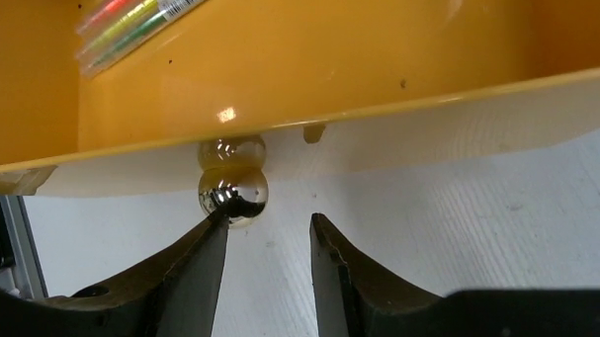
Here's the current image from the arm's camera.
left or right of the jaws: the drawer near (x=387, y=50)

I'd say right.

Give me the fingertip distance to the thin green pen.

About 4.5 in.

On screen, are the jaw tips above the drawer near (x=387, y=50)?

No.

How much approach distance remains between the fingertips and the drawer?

2.1 in in the pointing direction.

